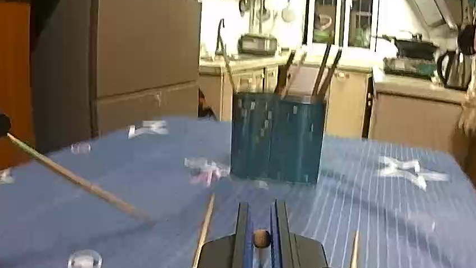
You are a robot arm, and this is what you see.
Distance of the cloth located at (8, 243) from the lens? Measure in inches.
~11.8 in
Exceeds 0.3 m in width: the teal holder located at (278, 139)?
no
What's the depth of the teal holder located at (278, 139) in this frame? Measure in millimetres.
~531 mm
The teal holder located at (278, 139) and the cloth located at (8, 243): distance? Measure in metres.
~0.406 m
